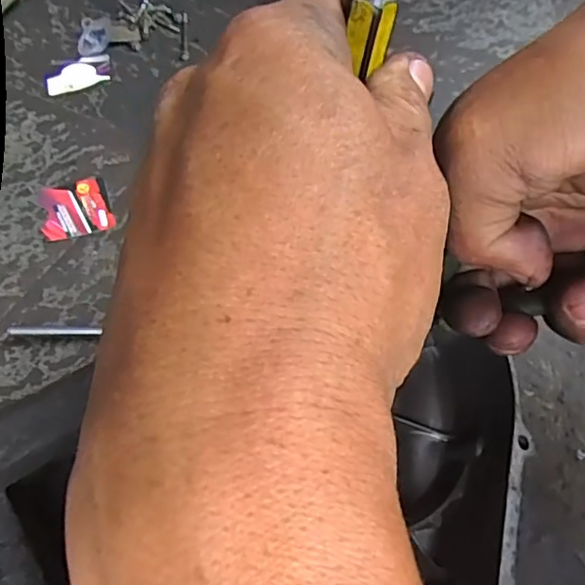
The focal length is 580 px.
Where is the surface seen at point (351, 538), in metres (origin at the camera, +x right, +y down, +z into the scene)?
(0.008, 0.032, 0.076)

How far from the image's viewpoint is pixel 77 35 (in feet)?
2.281

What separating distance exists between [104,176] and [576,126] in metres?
0.495

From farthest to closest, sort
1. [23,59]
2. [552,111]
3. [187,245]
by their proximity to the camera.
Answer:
1. [23,59]
2. [552,111]
3. [187,245]

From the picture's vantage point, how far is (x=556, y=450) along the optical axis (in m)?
0.441

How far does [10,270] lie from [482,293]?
43.0 centimetres

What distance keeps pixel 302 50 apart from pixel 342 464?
0.270 feet

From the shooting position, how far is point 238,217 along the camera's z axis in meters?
0.099

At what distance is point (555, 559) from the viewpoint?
0.282m

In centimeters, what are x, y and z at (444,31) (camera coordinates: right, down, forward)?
(18.5, -31.8, 70.6)

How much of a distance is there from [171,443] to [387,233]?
0.052 meters

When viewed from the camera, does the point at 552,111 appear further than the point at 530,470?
No

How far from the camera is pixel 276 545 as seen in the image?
0.246 feet

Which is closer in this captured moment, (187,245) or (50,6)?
(187,245)

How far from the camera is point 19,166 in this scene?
576 millimetres

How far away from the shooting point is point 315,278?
0.095m

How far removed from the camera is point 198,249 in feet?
0.320

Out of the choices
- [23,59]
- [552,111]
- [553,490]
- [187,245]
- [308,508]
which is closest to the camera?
[308,508]

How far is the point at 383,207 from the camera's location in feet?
0.354

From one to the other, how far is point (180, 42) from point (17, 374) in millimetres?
440

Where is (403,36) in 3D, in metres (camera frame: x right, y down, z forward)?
(0.133, -0.309, 0.698)

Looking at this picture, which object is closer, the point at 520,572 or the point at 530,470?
the point at 520,572
